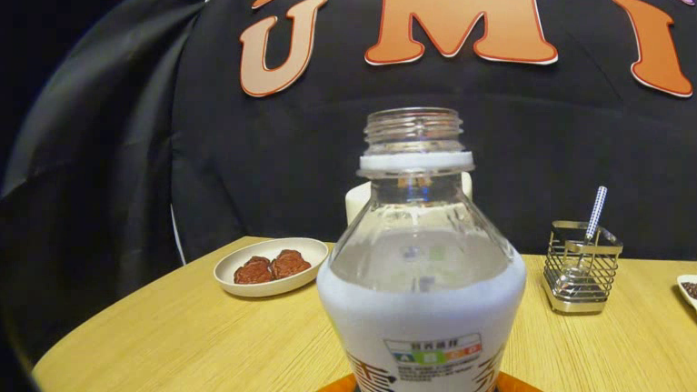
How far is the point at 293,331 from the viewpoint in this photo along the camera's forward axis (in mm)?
275

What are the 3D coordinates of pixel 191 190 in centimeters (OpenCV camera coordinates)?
(-51.9, -4.7, 87.9)

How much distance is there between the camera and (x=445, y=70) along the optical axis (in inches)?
17.40

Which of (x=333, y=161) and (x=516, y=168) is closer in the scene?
(x=516, y=168)

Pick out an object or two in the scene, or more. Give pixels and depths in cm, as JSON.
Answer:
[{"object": "uncapped bottle", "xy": [421, 303], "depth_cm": 5.7}, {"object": "bench", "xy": [184, 348], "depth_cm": 25.9}]

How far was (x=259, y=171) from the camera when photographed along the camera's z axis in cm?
70.2

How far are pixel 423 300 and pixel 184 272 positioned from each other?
56.0 cm

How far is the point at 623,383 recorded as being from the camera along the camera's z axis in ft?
0.35

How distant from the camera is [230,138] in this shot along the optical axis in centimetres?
73.7

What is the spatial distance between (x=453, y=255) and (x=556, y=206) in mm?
447

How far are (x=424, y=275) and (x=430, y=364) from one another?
26 mm

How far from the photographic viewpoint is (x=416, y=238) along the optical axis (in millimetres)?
69

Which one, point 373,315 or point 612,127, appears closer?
point 373,315

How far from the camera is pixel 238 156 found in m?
0.73

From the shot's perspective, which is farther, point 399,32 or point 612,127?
point 399,32

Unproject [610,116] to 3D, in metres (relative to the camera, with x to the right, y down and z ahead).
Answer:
(0.387, -0.175, 0.321)

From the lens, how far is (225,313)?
32.9cm

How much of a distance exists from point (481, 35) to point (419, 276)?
514 millimetres
